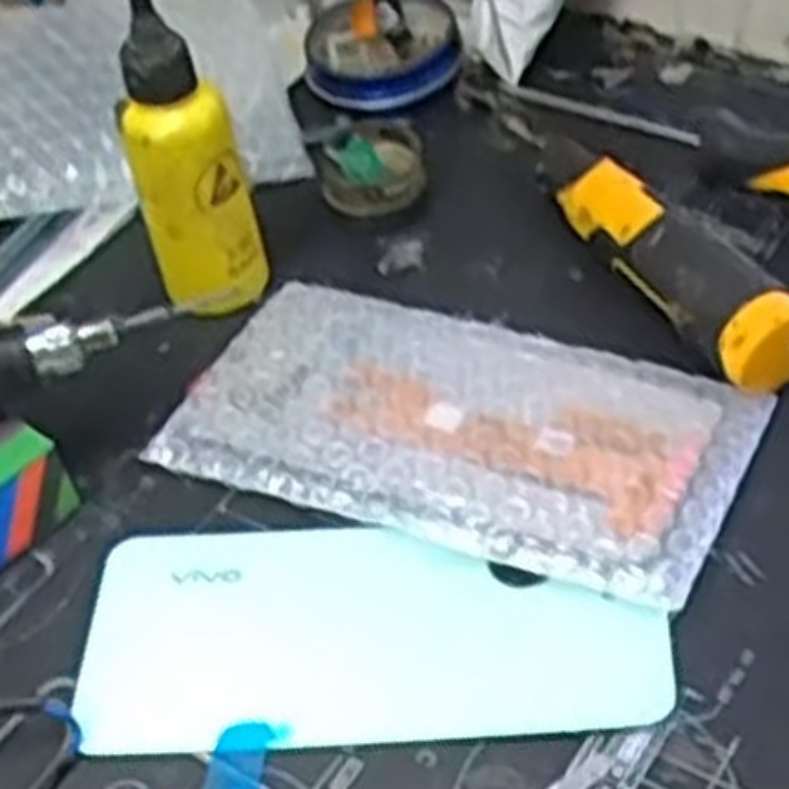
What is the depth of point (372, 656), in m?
0.40
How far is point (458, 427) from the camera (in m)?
0.44
